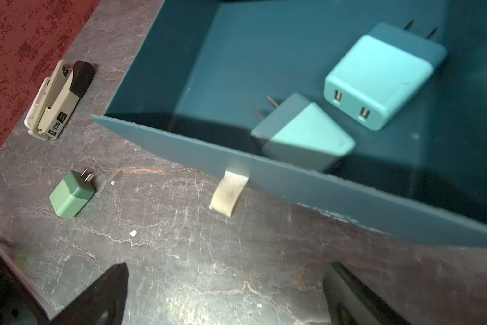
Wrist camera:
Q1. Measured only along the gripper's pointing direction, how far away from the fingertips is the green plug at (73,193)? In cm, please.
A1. 16.4 cm.

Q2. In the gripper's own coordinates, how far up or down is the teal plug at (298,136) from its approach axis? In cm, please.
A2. Up: 4.2 cm.

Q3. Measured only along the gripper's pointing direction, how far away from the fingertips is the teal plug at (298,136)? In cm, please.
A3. 5.3 cm.

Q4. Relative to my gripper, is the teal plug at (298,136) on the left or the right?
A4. Right.

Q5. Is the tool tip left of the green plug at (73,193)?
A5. No.

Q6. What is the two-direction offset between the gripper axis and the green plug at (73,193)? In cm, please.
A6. Left: 19.7 cm / down: 7.7 cm.

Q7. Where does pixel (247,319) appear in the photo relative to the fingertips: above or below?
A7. Below.

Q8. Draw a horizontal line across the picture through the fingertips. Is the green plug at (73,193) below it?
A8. No.

